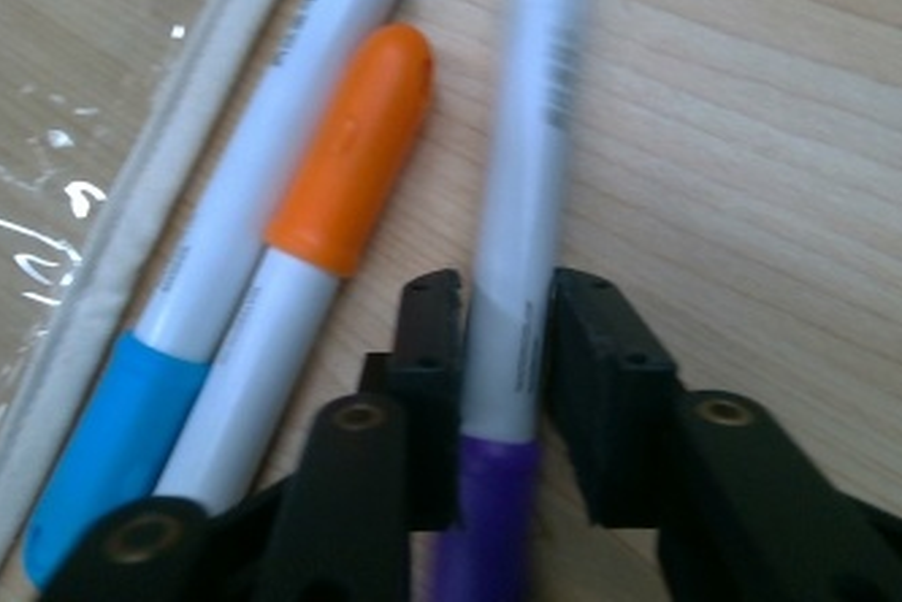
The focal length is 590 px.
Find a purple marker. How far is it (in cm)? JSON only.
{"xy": [518, 223], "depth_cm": 9.8}
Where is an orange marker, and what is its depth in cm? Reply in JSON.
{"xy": [342, 196], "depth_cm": 10.4}
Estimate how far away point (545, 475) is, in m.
0.109
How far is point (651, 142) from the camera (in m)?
0.114
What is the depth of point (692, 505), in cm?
6.2
